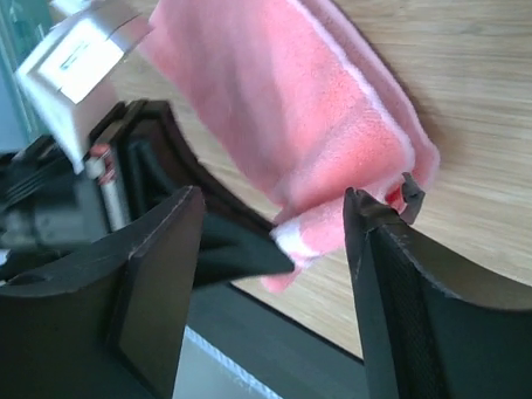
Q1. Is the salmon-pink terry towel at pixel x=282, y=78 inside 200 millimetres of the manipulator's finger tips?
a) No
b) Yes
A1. b) Yes

